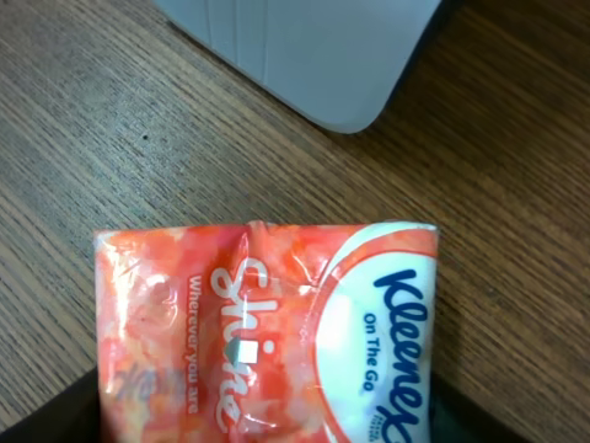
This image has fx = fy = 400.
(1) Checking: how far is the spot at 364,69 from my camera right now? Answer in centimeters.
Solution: 8.6 cm
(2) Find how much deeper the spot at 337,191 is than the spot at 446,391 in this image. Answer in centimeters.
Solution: 4.0 cm
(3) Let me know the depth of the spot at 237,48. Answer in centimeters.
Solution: 11.0 cm
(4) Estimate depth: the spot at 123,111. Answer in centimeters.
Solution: 12.0 cm
